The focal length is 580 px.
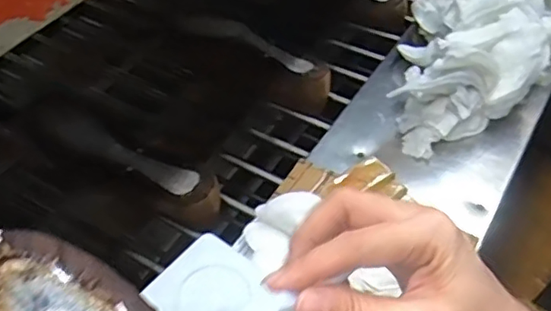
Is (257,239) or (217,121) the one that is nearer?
(257,239)

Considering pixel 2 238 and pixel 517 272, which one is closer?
pixel 2 238

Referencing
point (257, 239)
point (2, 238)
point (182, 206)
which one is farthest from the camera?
point (182, 206)

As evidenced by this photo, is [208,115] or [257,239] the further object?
[208,115]

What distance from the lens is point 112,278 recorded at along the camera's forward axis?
29.7 cm

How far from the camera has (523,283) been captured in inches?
62.99

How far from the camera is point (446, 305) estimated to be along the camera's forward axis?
0.253m

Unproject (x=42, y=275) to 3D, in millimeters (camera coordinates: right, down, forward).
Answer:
(-116, 60, 286)

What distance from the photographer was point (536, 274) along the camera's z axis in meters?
1.602

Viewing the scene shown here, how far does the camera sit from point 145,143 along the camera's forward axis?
1203mm

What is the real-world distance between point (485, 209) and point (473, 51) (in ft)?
0.625

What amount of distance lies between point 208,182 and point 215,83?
1.487 ft

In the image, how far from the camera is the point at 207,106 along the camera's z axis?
1157 millimetres

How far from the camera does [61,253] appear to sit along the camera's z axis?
29.8cm

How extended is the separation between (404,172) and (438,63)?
0.480ft

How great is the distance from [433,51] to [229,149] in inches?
18.93

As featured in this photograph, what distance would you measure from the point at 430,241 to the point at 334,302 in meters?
0.050

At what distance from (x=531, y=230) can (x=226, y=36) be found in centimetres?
116.5

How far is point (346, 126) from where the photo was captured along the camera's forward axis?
31.80 inches

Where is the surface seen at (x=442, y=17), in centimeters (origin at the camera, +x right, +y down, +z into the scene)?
(24.0, -19.9, 83.2)

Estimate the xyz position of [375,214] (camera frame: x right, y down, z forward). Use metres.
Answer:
(0.048, 0.029, 0.281)

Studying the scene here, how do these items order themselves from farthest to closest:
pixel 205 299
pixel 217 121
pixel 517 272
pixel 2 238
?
1. pixel 517 272
2. pixel 217 121
3. pixel 205 299
4. pixel 2 238

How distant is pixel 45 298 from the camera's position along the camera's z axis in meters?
0.276
